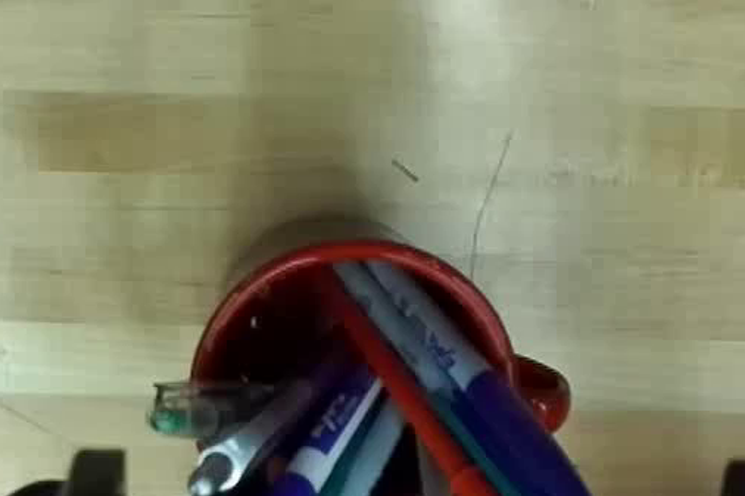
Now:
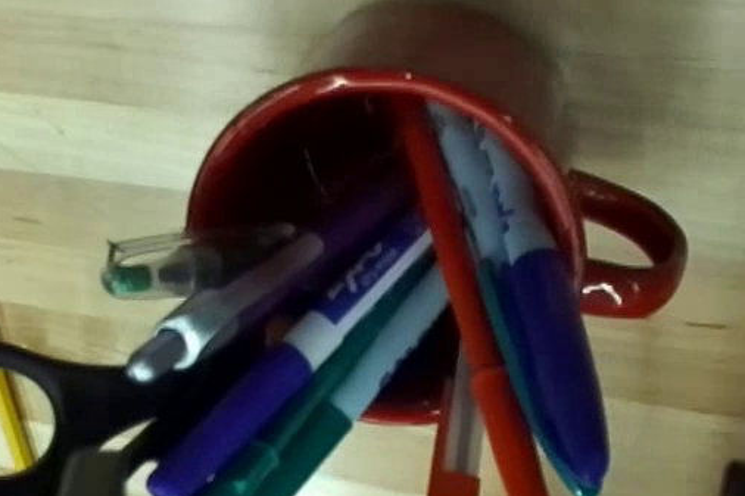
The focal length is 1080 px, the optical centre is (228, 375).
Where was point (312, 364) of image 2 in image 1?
[315, 488]
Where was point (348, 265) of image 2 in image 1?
[322, 411]
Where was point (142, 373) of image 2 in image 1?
[203, 489]
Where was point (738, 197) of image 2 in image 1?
[572, 358]
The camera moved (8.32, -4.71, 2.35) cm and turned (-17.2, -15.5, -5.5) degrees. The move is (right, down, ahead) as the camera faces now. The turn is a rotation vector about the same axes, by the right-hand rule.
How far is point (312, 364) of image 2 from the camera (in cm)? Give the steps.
In image 1: (315, 488)
Lens distortion: small
Corrected for the turn = (315, 488) rotated by (17.2, 15.5, 5.5) degrees = (632, 179)
Shift in x = 632 - 312 = 320 px
Pixels from centre = 632 - 228 = 404 px
Depth = (focal length × move right - pixels from centre × move ahead) / shift = (1080 × 8.32 - 404 × 2.35) / 320 = (8985.6 - 949.4) / 320 = 8036.2 / 320 = 25.1 cm
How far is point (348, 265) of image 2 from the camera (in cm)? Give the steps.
In image 1: (322, 411)
Lens distortion: small
Corrected for the turn = (322, 411) rotated by (17.2, 15.5, 5.5) degrees = (655, 95)
Shift in x = 655 - 348 = 307 px
Pixels from centre = 655 - 228 = 427 px
Depth = (focal length × move right - pixels from centre × move ahead) / shift = (1080 × 8.32 - 427 × 2.35) / 307 = (8985.6 - 1003.45) / 307 = 7982.15 / 307 = 26.0 cm
